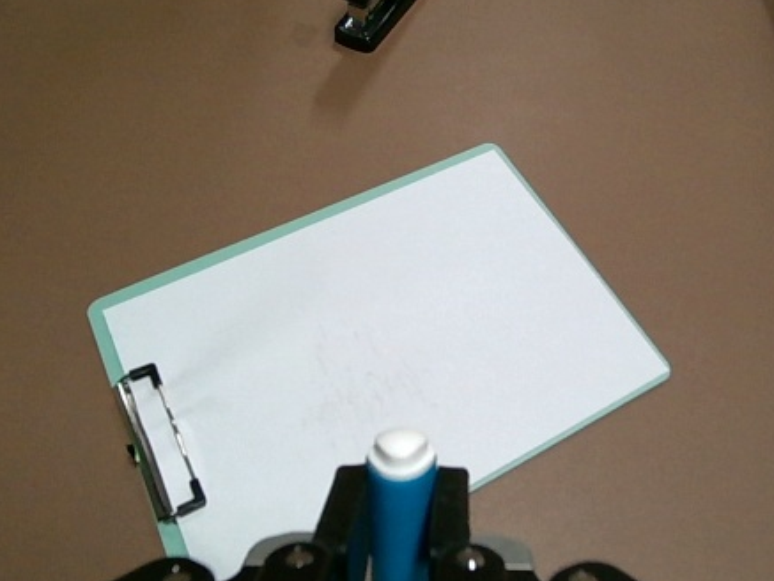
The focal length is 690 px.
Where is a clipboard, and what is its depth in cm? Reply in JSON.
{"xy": [433, 305], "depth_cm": 45.0}
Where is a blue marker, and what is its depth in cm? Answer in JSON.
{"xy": [401, 459], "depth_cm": 15.0}
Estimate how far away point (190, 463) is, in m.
0.385
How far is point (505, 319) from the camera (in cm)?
44.7
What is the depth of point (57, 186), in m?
0.490
